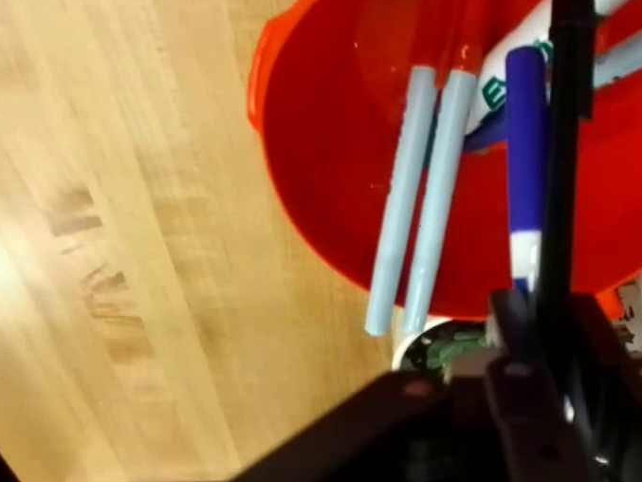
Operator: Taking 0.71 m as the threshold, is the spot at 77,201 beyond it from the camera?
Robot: no
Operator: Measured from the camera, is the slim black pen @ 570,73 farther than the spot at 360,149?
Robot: no
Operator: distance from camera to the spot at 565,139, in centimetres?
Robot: approximately 13.3 cm
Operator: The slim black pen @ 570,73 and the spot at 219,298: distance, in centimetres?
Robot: approximately 26.2 cm
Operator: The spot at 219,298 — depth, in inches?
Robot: approximately 14.4 in
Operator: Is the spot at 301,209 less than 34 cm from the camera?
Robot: yes
